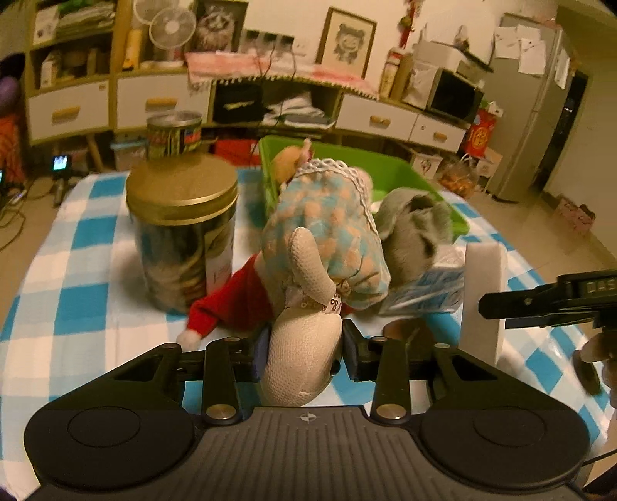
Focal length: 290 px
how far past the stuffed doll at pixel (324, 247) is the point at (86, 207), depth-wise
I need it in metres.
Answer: roughly 0.162 m
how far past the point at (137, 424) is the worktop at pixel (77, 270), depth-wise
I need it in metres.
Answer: roughly 0.171 m
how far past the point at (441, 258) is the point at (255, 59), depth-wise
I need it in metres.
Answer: roughly 0.671 m
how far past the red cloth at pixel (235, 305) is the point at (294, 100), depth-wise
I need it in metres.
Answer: roughly 0.883 m
